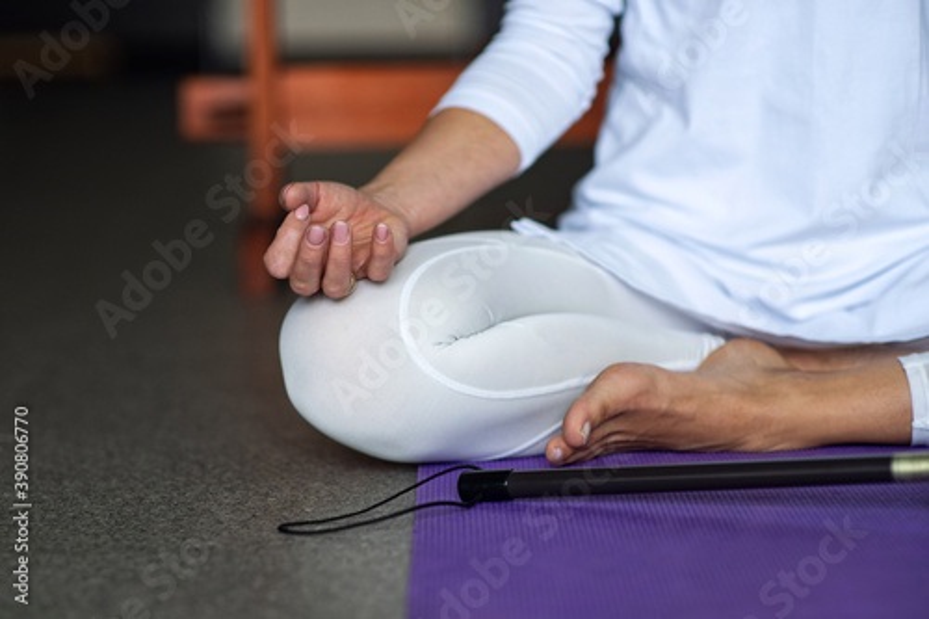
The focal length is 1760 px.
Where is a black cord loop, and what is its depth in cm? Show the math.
Position in the image: (370, 508)
Endpoints: (281, 532), (480, 469)
Size in pixels = sqrt((480 - 281)^2 + (532 - 469)^2) = 209 px
True size ≈ 14.0 cm
Depth = focal length * true size / size in pixels = 1760 * 14.0 / 209 = 117.9 cm
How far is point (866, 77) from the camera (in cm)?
128.7
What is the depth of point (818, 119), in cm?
129.6
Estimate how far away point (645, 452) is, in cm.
130.0
